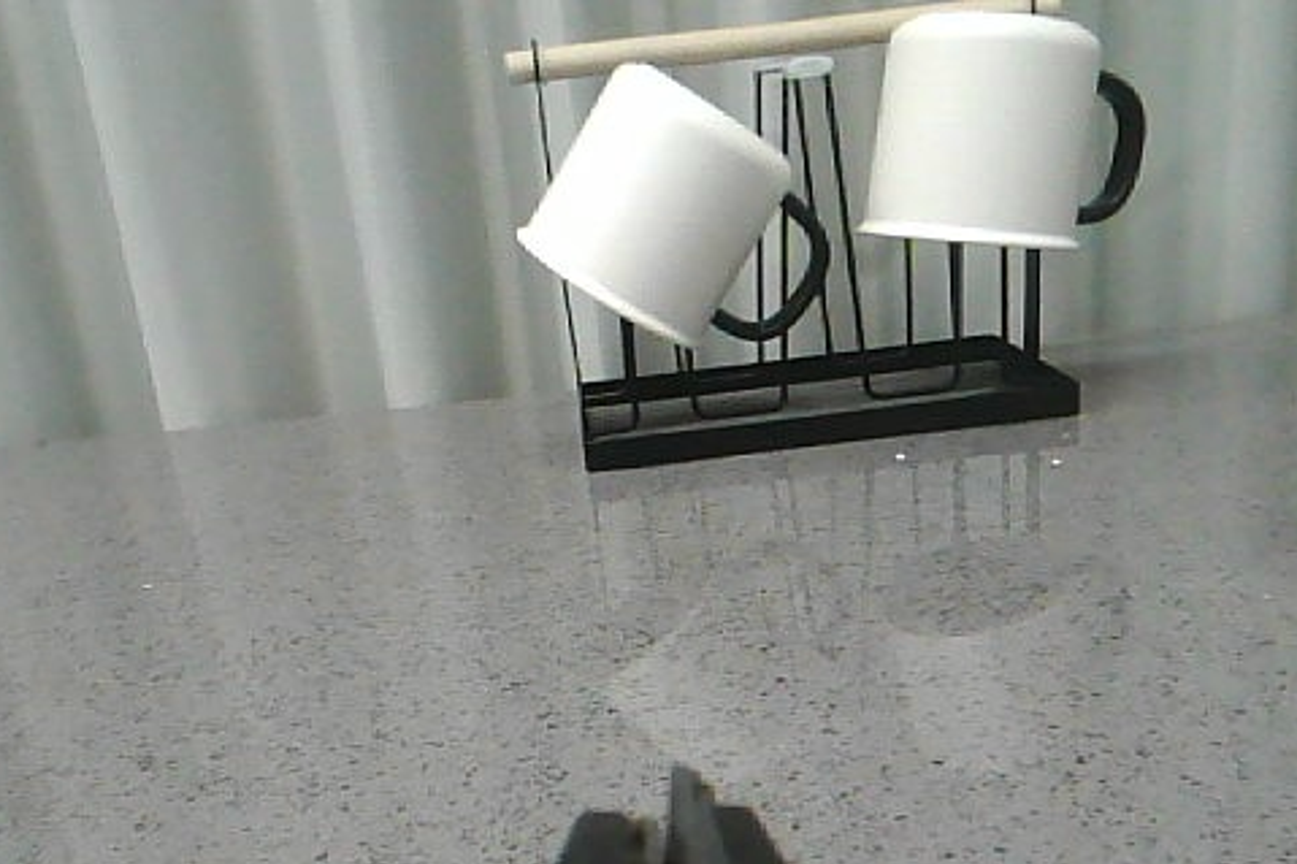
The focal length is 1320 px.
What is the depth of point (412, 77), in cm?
72.0
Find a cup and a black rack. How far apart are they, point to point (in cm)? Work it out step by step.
Cup: pixel (662, 201), depth ≈ 53.2 cm
Black rack: pixel (702, 426), depth ≈ 65.2 cm
Gap in the image plane ≈ 7.8 cm
Depth gap = 65.2 − 53.2 = 12.0 cm
Total distance = √(gap in the image plane² + depth gap²) = √(7.8² + 12.0²) = 14.3 cm
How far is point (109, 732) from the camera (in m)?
0.396
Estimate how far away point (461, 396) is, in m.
0.788
